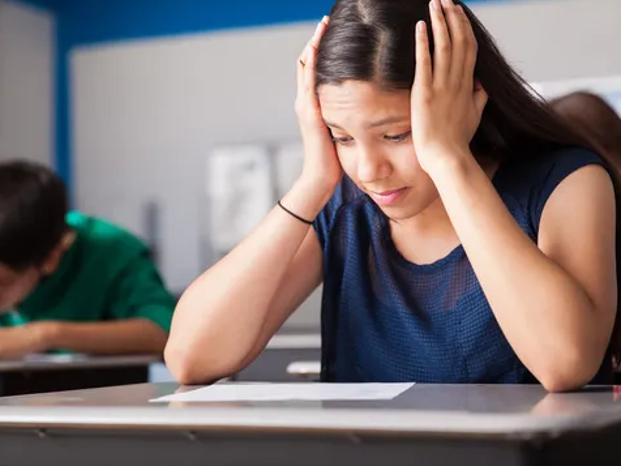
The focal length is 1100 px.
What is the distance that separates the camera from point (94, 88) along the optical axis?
5.13 m

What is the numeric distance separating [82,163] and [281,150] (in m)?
1.16

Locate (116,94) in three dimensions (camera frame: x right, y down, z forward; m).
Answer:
(-0.90, -0.64, 5.07)

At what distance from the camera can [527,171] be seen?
137 cm

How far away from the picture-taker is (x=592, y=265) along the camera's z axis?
4.00 ft

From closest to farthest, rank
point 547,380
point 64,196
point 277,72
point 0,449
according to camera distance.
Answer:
point 0,449 < point 547,380 < point 64,196 < point 277,72

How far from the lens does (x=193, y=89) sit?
4.87 m

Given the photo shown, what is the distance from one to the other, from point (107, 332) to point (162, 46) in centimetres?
272

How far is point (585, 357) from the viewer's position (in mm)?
1136

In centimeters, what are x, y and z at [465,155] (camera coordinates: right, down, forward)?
(18, -9, 125)

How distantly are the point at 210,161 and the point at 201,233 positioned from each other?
0.32 m

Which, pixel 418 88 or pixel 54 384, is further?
pixel 54 384

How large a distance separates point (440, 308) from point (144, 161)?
149 inches

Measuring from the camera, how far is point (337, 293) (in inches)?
59.3

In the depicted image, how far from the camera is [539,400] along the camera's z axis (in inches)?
38.1

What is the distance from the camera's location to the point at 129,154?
5062 millimetres

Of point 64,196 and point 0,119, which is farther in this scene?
point 0,119

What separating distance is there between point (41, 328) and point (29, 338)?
0.04m

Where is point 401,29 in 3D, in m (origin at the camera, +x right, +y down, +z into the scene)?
(0.11, -0.24, 1.30)

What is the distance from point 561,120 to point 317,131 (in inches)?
12.4

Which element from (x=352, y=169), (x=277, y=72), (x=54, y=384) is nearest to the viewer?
(x=352, y=169)

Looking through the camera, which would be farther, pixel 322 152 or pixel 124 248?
pixel 124 248

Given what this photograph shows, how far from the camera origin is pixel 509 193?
4.49 ft
